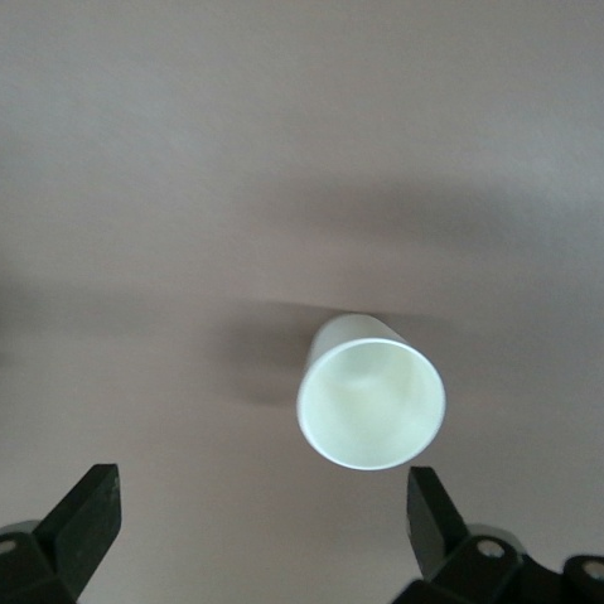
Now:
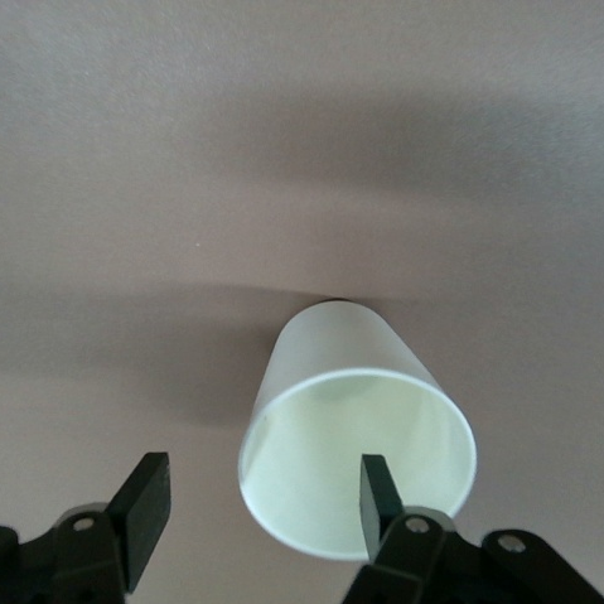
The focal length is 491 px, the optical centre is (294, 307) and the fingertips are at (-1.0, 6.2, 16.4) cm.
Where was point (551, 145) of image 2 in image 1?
[494, 215]
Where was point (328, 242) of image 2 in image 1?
[349, 275]
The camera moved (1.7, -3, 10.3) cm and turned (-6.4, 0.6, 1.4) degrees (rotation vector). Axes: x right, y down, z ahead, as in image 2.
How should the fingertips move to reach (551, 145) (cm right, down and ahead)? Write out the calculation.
Match in image 1: (494, 215)
Lens distortion: small
Corrected for the turn = (494, 215) rotated by (6.4, -0.6, -1.4) degrees = (491, 152)
Parallax in x = 491 - 551 = -60 px
Pixels from centre = 491 - 294 = 197 px
Depth = (focal length * move right - pixels from centre * move ahead) / parallax = (491 * 1.7 - 197 * 10.3) / (-60) = (834.7 - 2029.1) / (-60) = -1194.4 / (-60) = 19.9 cm
Right of the camera: about 10.5 cm
Down from the camera: about -6.7 cm
From the fingertips = (right, down, depth) - fingertips = (10.5, -6.7, 19.9) - (-1.0, 6.2, 16.4) = (11.5, -12.9, 3.5) cm
Is that point where the fingertips would close? no
